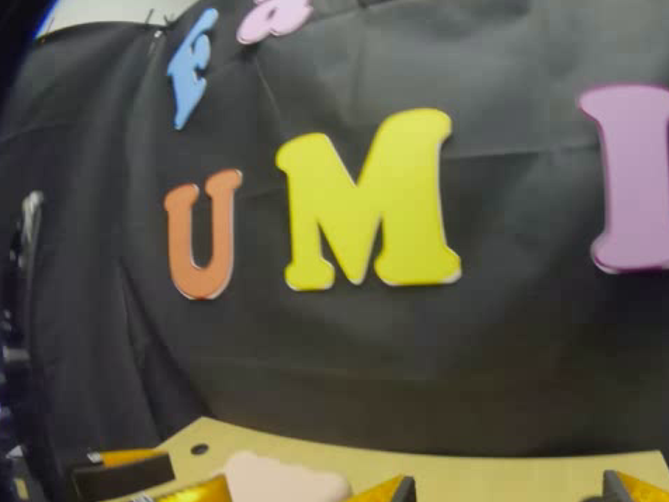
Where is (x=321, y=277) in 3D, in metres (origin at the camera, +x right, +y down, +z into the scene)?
(-0.023, 0.050, 0.814)

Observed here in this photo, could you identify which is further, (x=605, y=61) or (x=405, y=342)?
(x=405, y=342)

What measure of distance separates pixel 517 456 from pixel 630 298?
0.375 metres

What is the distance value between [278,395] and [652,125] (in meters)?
0.826

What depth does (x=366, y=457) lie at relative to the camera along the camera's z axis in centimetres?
78.9

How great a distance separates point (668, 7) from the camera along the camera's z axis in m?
0.489

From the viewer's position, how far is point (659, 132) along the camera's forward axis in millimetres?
516

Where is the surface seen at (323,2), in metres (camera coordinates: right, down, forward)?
(-0.071, -0.537, 0.775)

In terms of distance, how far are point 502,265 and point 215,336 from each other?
543mm

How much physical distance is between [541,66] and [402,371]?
603 mm

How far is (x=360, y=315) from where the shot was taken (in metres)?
0.780

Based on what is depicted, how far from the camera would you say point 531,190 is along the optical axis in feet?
2.033

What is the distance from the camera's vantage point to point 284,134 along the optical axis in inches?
32.45

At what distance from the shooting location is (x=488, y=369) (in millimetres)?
683

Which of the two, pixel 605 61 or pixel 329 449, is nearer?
pixel 605 61

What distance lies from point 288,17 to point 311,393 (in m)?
0.818

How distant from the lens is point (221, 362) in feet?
2.810

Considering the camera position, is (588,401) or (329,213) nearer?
(588,401)

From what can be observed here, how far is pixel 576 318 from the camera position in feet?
1.988

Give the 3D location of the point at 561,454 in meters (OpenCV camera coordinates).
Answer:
(0.371, 0.392, 0.643)

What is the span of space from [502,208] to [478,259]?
9.5 cm
